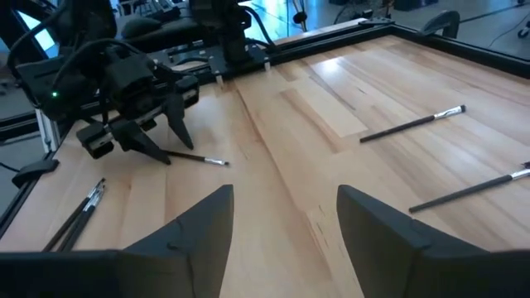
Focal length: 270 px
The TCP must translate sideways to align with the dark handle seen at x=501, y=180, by 217 millimeters right.
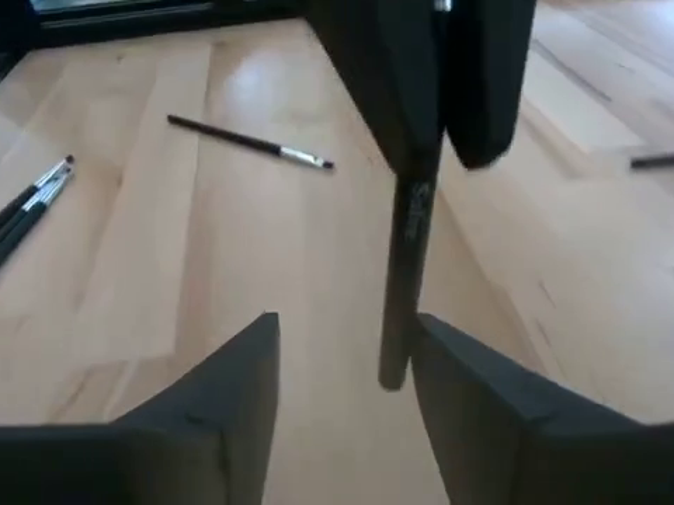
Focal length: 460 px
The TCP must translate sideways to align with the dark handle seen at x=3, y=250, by 172 millimeters left.
